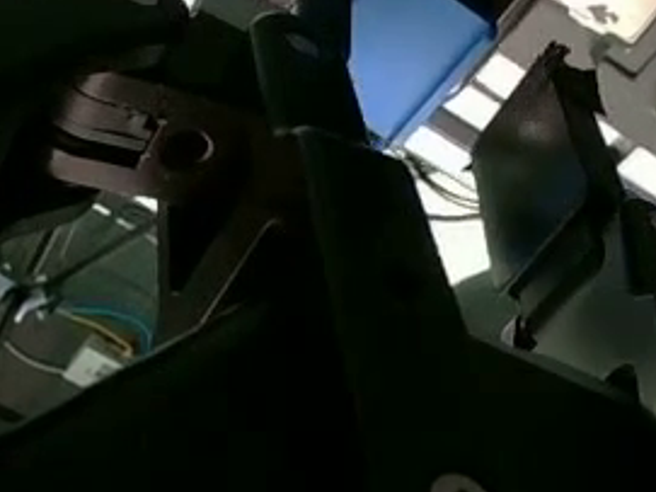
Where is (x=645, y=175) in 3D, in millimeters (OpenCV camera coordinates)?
(114, -25, 341)

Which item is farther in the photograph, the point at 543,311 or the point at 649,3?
the point at 649,3

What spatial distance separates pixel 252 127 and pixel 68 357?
5.048ft

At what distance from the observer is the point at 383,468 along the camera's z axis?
6.7cm

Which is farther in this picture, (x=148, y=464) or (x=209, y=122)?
(x=209, y=122)

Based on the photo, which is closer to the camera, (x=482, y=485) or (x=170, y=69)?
(x=482, y=485)

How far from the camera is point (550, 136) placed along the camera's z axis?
0.14 metres

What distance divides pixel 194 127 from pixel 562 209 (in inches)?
1.99

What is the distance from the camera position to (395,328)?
0.08 metres

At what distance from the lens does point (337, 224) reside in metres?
0.09

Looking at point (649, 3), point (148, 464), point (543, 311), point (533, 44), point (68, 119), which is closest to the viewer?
point (148, 464)

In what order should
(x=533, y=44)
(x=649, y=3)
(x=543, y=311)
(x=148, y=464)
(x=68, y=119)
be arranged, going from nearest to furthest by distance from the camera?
1. (x=148, y=464)
2. (x=68, y=119)
3. (x=543, y=311)
4. (x=649, y=3)
5. (x=533, y=44)

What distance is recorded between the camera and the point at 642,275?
0.11 metres

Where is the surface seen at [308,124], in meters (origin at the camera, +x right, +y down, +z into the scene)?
(-0.002, -0.013, 0.100)

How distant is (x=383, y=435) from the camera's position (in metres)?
0.07

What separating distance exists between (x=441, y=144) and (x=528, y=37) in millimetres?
55

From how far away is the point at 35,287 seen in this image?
106.6 centimetres

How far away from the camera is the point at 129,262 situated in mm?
1459

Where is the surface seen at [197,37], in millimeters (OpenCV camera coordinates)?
(-15, -24, 109)

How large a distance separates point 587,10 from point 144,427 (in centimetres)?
24.5

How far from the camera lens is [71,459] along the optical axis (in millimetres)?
67

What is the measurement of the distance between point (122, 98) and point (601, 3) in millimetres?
215

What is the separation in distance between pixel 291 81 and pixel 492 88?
0.755ft
